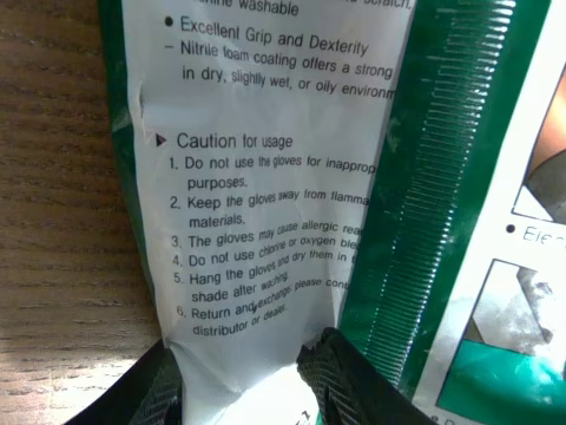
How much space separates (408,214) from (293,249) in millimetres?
29

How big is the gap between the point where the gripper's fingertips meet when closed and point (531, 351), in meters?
0.07

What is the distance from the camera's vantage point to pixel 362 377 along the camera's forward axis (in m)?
0.07

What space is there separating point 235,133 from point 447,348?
78 millimetres

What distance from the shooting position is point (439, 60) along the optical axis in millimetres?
83

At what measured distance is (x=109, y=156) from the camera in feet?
0.24

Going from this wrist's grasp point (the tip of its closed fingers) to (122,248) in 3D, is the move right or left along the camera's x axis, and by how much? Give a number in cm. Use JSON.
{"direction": "left", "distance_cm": 2.6}

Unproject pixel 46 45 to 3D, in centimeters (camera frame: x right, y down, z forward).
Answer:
(-4.1, -2.9, 6.3)

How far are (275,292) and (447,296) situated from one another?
1.72 inches

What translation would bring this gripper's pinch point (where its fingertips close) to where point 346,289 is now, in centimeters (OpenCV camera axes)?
(2.6, -1.4, 0.6)

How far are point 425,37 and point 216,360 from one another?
82 millimetres

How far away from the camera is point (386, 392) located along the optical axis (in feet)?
0.21

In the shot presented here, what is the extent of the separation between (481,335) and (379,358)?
26mm

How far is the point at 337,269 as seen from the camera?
0.10 meters

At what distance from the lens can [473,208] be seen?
92mm

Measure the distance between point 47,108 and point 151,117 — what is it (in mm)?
19

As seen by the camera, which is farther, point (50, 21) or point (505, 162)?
point (505, 162)

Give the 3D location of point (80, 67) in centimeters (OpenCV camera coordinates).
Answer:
(-3.7, -2.6, 6.6)

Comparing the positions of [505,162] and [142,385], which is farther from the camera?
[505,162]

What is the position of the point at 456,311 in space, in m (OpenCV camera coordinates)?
(0.043, 0.025, 0.100)

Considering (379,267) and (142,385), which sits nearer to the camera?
(142,385)

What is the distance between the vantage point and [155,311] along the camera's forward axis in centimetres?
8.8

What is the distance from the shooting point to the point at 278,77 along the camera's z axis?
0.08 metres

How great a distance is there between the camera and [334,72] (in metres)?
0.08
